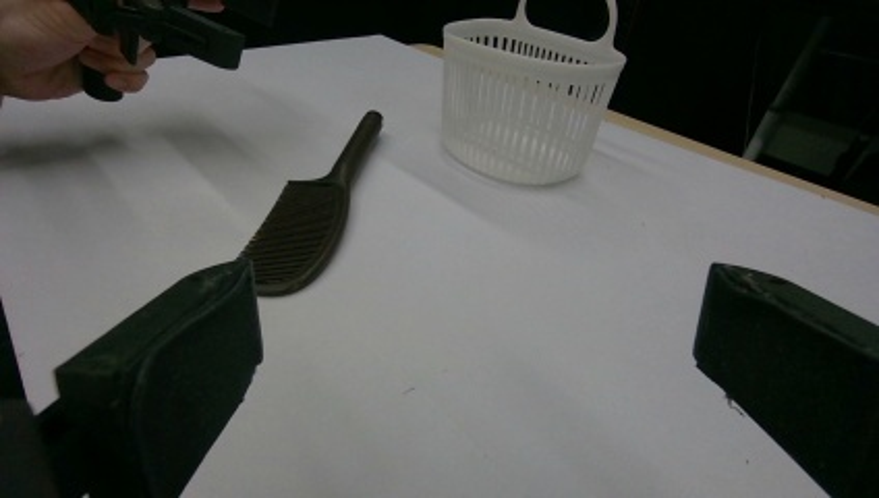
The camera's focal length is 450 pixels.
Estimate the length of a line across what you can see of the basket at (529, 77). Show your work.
True span ≈ 12.2 cm
Edges: (444, 92), (610, 92)
Span in pixels = 610 − 444 = 166 px
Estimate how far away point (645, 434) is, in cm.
18.6
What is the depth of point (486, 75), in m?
0.31
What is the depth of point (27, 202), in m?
0.28
